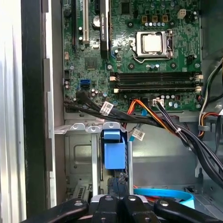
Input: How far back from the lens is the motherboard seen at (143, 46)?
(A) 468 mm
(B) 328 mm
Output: B
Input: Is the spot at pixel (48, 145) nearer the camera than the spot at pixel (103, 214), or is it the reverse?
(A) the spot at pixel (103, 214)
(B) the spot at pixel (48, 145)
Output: A
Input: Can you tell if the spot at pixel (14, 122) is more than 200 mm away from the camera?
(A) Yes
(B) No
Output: A
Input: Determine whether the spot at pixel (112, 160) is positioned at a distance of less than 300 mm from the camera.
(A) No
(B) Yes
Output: B
